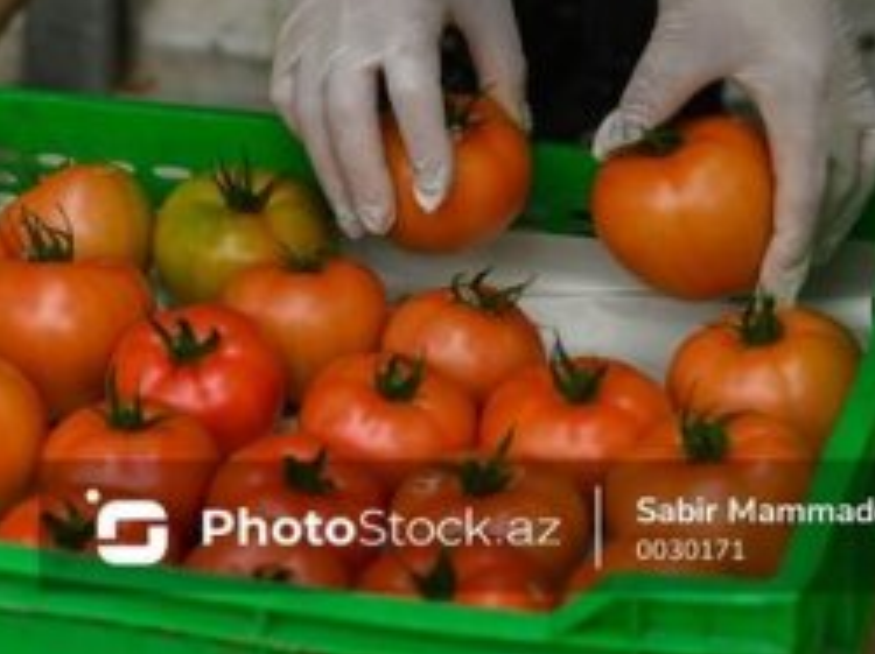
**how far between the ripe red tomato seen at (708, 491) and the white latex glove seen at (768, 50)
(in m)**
Roughly 0.22 m

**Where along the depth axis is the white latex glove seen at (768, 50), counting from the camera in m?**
Roughly 1.75 m

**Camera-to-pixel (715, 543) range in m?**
Roughly 1.61 m

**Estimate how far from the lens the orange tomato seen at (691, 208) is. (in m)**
Roughly 1.74 m

